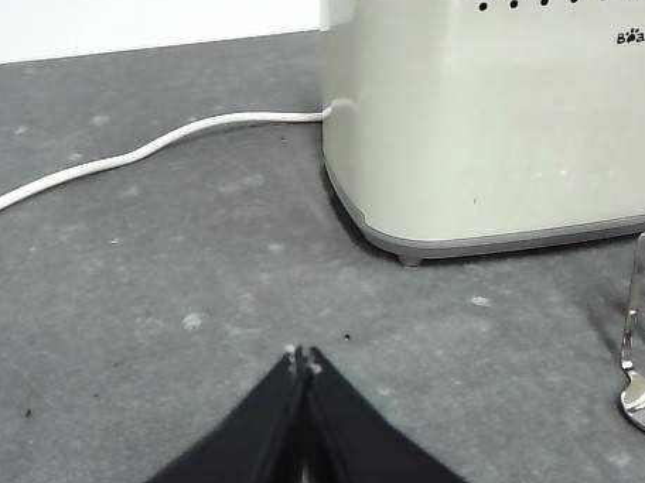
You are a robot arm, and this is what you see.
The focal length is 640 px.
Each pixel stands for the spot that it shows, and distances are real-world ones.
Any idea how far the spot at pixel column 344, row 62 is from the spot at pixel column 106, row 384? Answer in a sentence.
The distance from the spot at pixel column 344, row 62 to the spot at pixel column 106, row 384 is 19.7 cm.
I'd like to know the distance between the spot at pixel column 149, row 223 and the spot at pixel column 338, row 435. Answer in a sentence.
The spot at pixel column 149, row 223 and the spot at pixel column 338, row 435 are 33.1 cm apart.
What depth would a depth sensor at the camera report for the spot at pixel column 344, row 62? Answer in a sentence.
Relative to the camera, the spot at pixel column 344, row 62 sits at a depth of 33.4 cm.
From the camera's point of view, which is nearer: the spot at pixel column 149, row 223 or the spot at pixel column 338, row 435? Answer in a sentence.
Of the spot at pixel column 149, row 223 and the spot at pixel column 338, row 435, the one in front from the camera's view is the spot at pixel column 338, row 435.
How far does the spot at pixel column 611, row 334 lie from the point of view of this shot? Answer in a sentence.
Relative to the camera, the spot at pixel column 611, row 334 sits at a depth of 30.9 cm.
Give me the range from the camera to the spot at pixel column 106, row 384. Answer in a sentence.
From the viewpoint of this photo, the spot at pixel column 106, row 384 is 28.8 cm away.
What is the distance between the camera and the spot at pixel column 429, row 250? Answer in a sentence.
From where the picture was taken, the spot at pixel column 429, row 250 is about 33.9 cm away.
